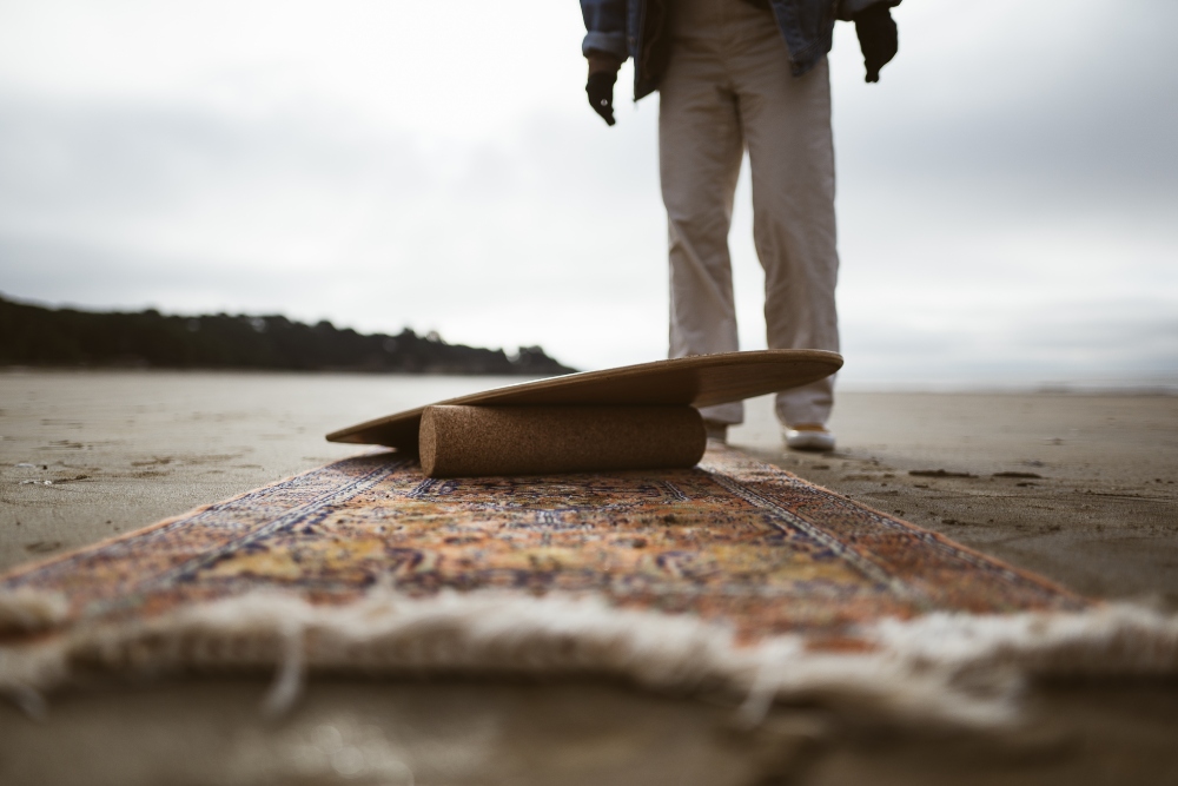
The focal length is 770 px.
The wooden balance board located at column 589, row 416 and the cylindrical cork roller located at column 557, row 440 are 0.068 m apart.
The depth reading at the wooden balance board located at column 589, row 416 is 1.169 m.
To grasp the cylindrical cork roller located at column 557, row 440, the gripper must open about 0.094 m.
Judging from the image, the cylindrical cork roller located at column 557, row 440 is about 0.424 m long.
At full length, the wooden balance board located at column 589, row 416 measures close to 0.753 m.
